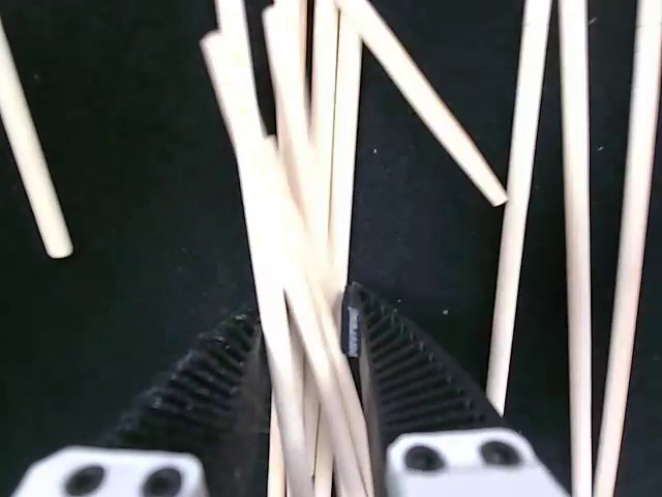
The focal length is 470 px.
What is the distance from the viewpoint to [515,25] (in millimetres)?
120

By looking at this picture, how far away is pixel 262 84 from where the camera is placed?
12.1cm

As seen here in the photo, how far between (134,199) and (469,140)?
9.1cm

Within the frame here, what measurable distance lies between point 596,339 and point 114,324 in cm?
14.2

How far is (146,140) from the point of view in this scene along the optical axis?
0.12 m

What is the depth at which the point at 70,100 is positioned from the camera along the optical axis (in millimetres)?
120

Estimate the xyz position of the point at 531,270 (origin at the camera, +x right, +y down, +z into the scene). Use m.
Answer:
(0.059, 0.008, 0.136)

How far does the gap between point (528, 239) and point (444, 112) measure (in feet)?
0.14

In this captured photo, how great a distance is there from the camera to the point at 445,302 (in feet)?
0.45

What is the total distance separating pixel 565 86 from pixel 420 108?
0.04 metres

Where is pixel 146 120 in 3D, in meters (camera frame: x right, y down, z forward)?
(-0.046, -0.031, 0.122)

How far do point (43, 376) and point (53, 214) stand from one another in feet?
0.16

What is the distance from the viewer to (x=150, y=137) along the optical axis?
123mm

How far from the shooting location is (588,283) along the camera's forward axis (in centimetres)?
13.7

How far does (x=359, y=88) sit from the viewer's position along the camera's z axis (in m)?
0.12

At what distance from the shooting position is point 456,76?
0.12 metres

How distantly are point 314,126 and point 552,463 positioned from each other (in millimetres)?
131

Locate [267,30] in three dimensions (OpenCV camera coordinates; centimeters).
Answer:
(-1.4, -5.2, 11.7)
